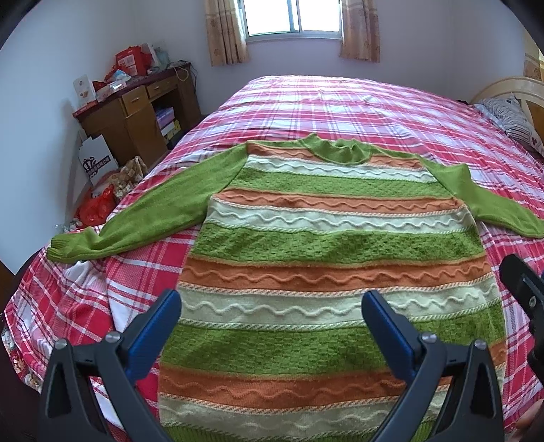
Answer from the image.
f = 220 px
The brown wooden desk at x=134, y=115 is at a depth of 117.3 cm.
By my estimate, the spot at x=282, y=95 is 73.3 cm from the camera.
Between the spot at x=241, y=361 and the spot at x=423, y=219, the one lying at greater depth is the spot at x=423, y=219.
The spot at x=435, y=254 is at a depth of 20.6 cm.
distance from the brown wooden desk at x=134, y=115 to the spot at x=225, y=71 is roughly 110.5 cm
The spot at x=406, y=68 lies at roughly 143.7 cm from the camera.
The segment joining the spot at x=423, y=219 and the spot at x=435, y=254 has a length of 6.4 cm.
